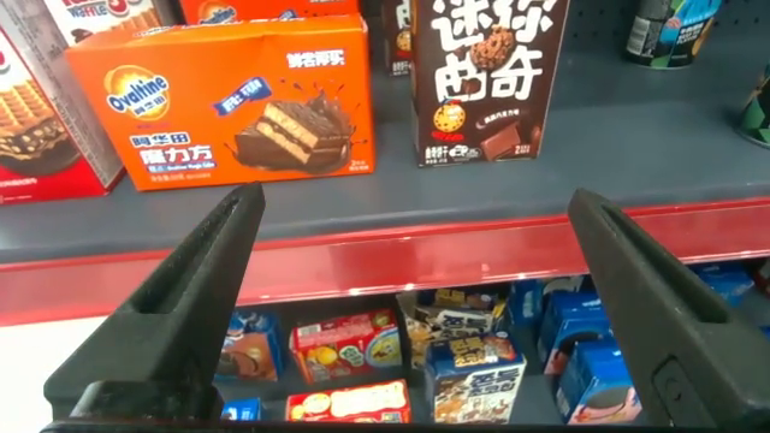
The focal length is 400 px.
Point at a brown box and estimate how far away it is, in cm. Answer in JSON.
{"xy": [489, 78], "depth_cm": 25.6}
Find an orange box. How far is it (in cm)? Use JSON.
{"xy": [229, 102], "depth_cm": 24.6}
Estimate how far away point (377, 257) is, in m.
0.244
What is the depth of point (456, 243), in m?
0.245
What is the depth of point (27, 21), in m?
0.225
